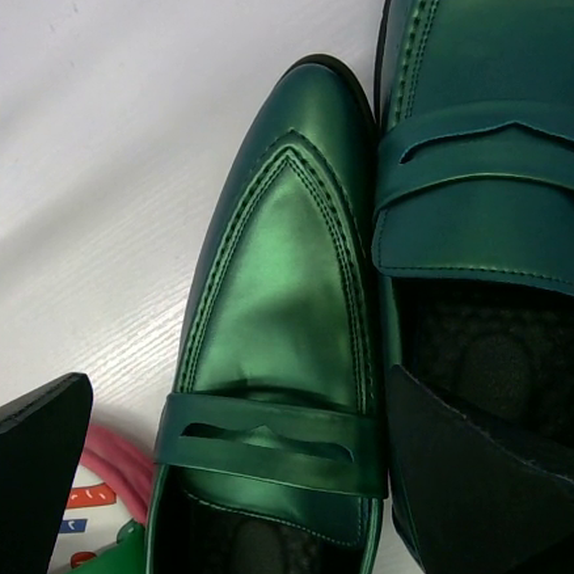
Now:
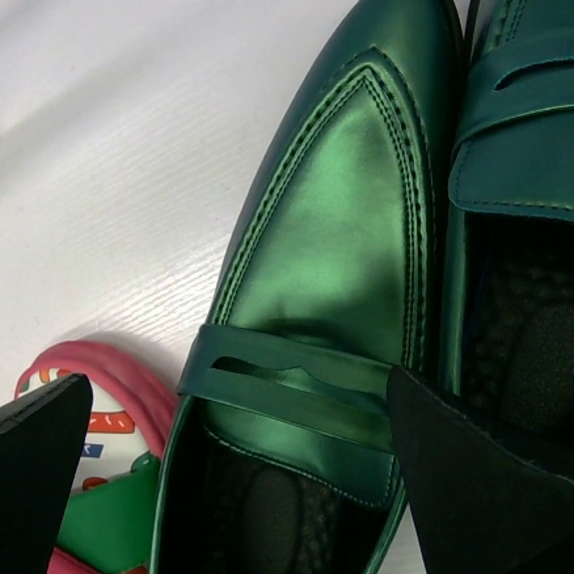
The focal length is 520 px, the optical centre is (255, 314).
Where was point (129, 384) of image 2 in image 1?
[105, 456]
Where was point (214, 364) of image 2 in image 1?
[184, 432]
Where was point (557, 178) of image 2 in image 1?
[461, 242]
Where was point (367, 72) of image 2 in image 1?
[289, 152]
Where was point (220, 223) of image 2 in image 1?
[175, 290]
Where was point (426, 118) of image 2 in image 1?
[348, 187]
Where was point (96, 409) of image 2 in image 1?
[78, 483]
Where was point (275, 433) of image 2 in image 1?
[251, 487]
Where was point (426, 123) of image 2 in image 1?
[348, 191]
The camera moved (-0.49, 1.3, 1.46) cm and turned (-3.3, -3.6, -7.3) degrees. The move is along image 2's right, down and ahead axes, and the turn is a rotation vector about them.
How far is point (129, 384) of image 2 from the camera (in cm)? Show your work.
Match in image 1: (105, 456)
Lens distortion: small
With the camera's turn undone = (105, 456) rotated by (3.3, 3.6, 7.3) degrees = (127, 405)
Parallax in y = 405 − 384 = 21 px
Pixels from centre = 405 − 314 = 91 px
Depth = (focal length × move down − pixels from centre × move ahead) ÷ parallax = (520 × 1.3 − 91 × 1.46) ÷ 21 = (676 − 132.86) ÷ 21 = 543.14 ÷ 21 = 25.9 cm
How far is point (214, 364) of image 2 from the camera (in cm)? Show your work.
Match in image 1: (184, 432)
Lens distortion: small
With the camera's turn undone = (184, 432) rotated by (3.3, 3.6, 7.3) degrees = (205, 393)
Parallax in y = 393 − 364 = 29 px
Pixels from centre = 393 − 314 = 79 px
Depth = (focal length × move down − pixels from centre × move ahead) ÷ parallax = (520 × 1.3 − 79 × 1.46) ÷ 29 = (676 − 115.34) ÷ 29 = 560.66 ÷ 29 = 19.3 cm
